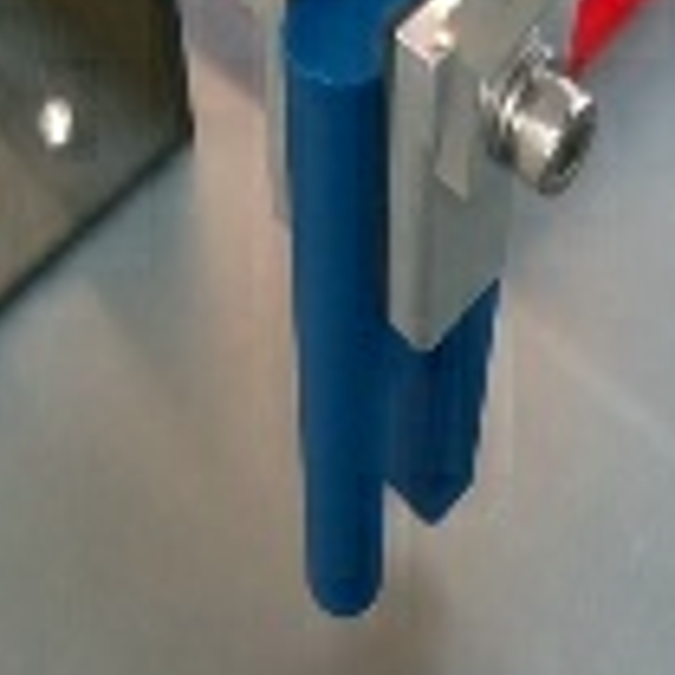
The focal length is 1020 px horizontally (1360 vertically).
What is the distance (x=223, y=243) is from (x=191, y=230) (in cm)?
1.0

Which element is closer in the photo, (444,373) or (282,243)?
(444,373)

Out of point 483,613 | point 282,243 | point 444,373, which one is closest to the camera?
point 444,373

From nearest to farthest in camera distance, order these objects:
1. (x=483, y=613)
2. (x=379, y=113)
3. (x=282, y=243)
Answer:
(x=379, y=113) → (x=483, y=613) → (x=282, y=243)

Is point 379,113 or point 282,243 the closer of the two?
point 379,113

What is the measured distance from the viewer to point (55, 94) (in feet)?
1.00

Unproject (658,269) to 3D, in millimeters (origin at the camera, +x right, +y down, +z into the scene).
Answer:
(87, -14, 276)

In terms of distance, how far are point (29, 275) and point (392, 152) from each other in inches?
6.64

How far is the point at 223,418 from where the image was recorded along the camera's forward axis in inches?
10.04

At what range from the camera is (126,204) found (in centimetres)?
29.2

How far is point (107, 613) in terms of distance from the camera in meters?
0.23

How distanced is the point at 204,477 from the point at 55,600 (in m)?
0.04

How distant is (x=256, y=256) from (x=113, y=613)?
8.7 cm

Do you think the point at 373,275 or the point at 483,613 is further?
the point at 483,613

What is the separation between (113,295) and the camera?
0.28 meters

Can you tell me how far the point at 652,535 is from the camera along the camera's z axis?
23.7cm

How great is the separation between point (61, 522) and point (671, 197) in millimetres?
180

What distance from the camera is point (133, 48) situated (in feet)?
0.96

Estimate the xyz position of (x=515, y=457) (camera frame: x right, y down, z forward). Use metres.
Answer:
(0.044, 0.022, 0.248)

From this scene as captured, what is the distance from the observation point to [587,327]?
26.7cm

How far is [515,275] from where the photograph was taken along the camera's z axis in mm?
277

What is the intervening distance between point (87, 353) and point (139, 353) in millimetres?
14

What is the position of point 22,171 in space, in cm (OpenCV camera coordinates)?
(-8.9, -3.5, 29.0)
